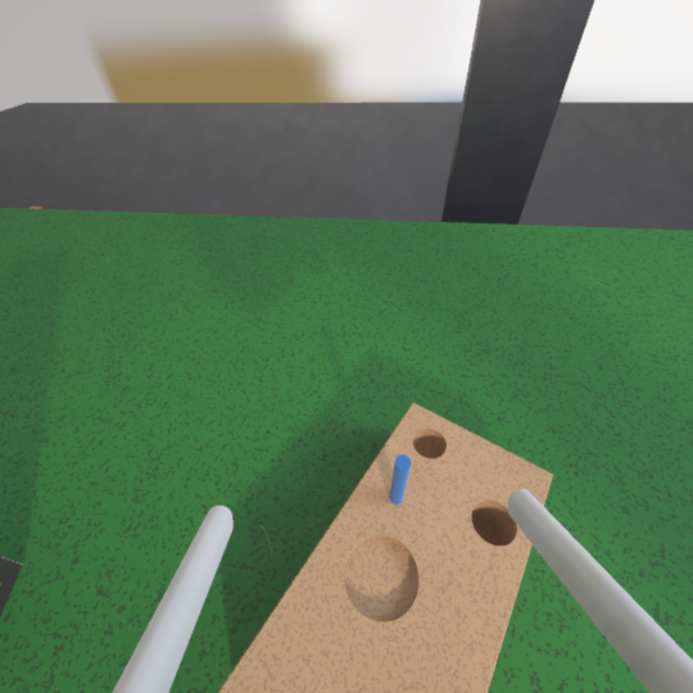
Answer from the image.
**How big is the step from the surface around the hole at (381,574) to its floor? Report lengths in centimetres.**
0.5 cm

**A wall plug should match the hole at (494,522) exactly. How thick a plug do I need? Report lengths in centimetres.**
2.2 cm

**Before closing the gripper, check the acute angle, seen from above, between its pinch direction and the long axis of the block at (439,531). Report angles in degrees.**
52 deg

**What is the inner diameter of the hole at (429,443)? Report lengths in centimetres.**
2.0 cm

